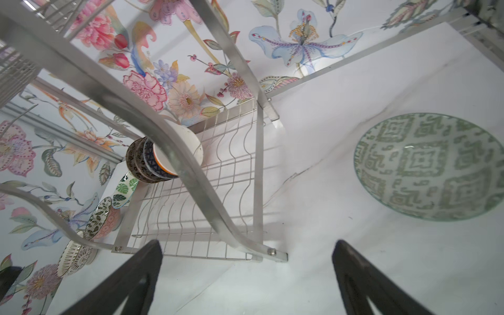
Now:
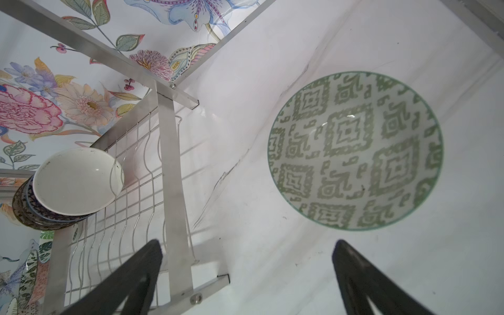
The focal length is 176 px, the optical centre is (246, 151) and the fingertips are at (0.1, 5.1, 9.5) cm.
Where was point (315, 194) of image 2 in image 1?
[387, 200]
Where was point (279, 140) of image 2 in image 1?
[363, 151]
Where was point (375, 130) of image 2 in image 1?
[448, 162]
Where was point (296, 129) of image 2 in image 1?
[376, 149]
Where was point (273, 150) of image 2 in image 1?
[358, 156]
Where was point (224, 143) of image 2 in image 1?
[298, 151]
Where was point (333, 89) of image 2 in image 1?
[416, 124]
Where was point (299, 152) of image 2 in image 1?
[374, 167]
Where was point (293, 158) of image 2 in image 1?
[369, 169]
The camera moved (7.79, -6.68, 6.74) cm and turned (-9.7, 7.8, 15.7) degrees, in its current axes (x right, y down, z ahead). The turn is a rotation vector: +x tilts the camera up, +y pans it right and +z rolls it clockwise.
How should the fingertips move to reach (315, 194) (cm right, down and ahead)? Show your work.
Same point in image 1: (387, 200)
Lens distortion: small
With the camera's turn undone = (387, 200) rotated by (9.7, -7.8, -15.7) degrees = (353, 134)
Shift in y = 134 - 194 = -60 px
Pixels from centre = 134 - 151 = -17 px
Depth = (focal length * move down - pixels from centre * move ahead) / shift = (176 * (-6.68) - (-17) * 6.74) / (-60) = (-1175.68 - (-114.58)) / (-60) = -1061.1 / (-60) = 17.7 cm
Right of the camera ≈ 7.0 cm
Down from the camera ≈ 4.1 cm
Offset = (right, down, depth) - fingertips = (7.0, 4.1, 17.7) - (0.1, 5.1, 9.5) = (6.9, -1.0, 8.2) cm
Is that point where the fingertips would close? no
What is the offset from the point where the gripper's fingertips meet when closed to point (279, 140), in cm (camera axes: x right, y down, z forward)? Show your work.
Same point in image 1: (363, 151)
Lens distortion: small
With the camera's turn undone = (363, 151) rotated by (9.7, -7.8, -15.7) degrees = (326, 95)
Shift in x = 326 - 279 = 47 px
Pixels from centre = 326 - 246 = 80 px
Depth = (focal length * move right - pixels from centre * move ahead) / shift = (176 * 7.79 - 80 * 6.74) / 47 = (1371.04 - 539.2) / 47 = 831.84 / 47 = 17.7 cm
Right of the camera = (x - centre x) * depth / focal length = (279 - 246) * 17.7 / 176 = 3.3 cm
Down from the camera = (y - centre y) * depth / focal length = (140 - 151) * 17.7 / 176 = -1.1 cm
Offset = (right, down, depth) - fingertips = (3.3, -1.1, 17.7) - (0.1, 5.1, 9.5) = (3.2, -6.2, 8.2) cm
Is that point where the fingertips would close? no
